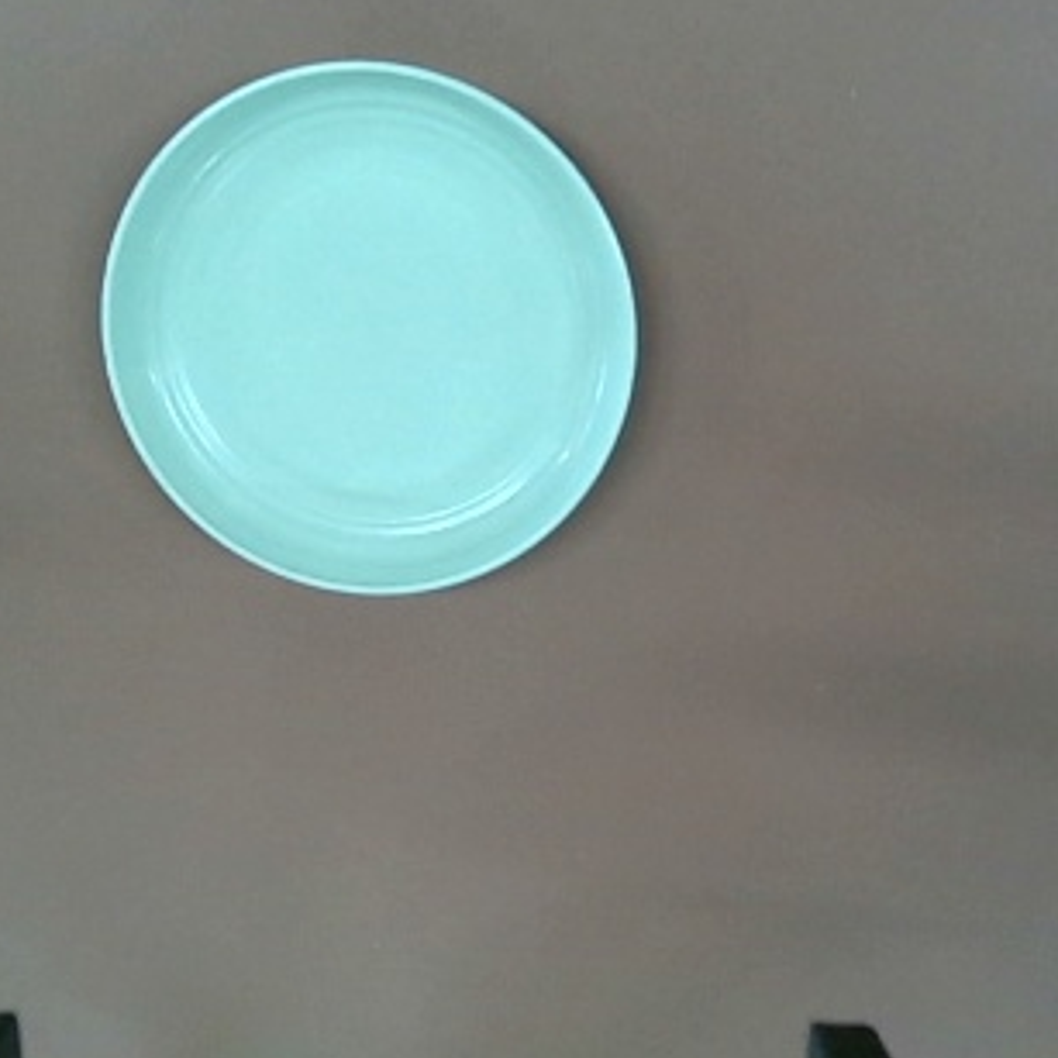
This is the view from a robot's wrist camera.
To fit around the blue plate, the fingers should spread 19.6 centimeters.
